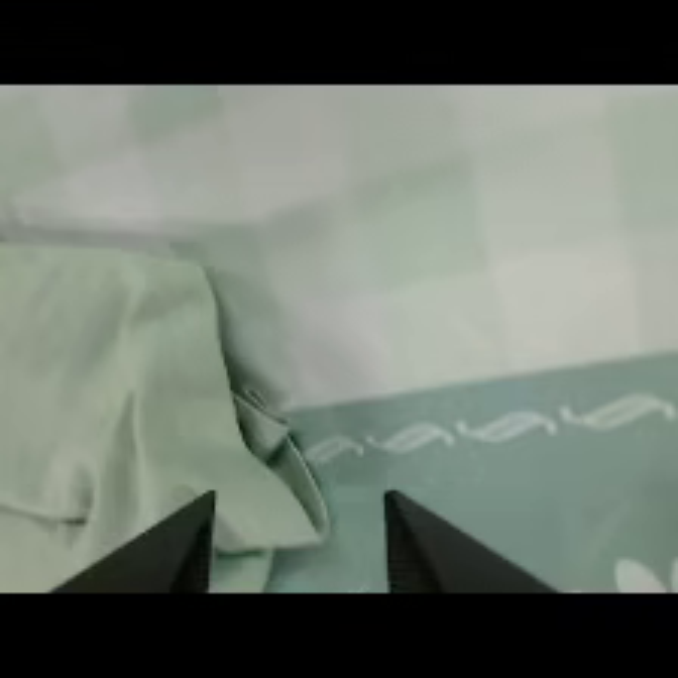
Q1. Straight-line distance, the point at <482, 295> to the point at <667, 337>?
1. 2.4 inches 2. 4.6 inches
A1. 1.

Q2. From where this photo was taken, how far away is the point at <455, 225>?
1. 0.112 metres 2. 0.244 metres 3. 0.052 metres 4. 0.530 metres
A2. 2.

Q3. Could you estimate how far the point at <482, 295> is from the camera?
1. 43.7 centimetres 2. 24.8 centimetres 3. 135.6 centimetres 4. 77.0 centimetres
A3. 2.

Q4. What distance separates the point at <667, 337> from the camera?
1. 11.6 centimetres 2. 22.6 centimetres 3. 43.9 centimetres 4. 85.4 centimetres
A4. 2.

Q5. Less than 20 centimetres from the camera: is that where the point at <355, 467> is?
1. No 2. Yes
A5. 1.

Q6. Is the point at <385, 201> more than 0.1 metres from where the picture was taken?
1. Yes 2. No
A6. 1.

